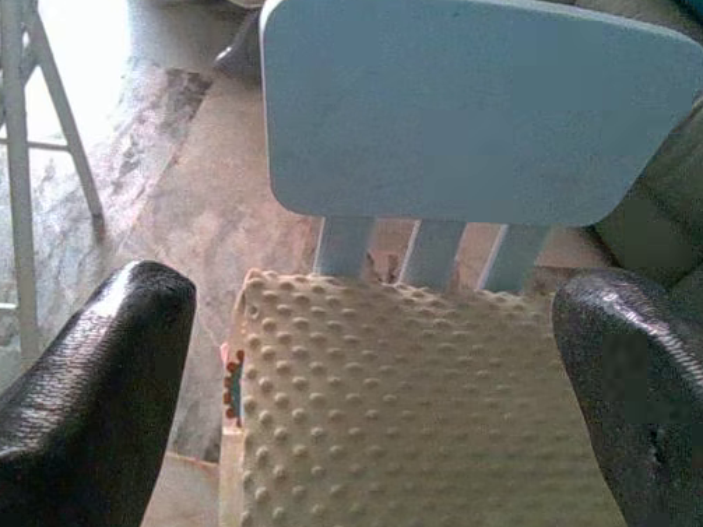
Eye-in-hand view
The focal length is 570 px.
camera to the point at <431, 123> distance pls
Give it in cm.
About 45.2 centimetres.

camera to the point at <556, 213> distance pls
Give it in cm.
About 54.3 centimetres.

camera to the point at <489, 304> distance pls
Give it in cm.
About 53.8 centimetres.

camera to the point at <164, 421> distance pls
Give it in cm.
About 8.8 centimetres.

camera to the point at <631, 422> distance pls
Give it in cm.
About 7.8 centimetres.

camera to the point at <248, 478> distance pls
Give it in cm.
About 40.4 centimetres.

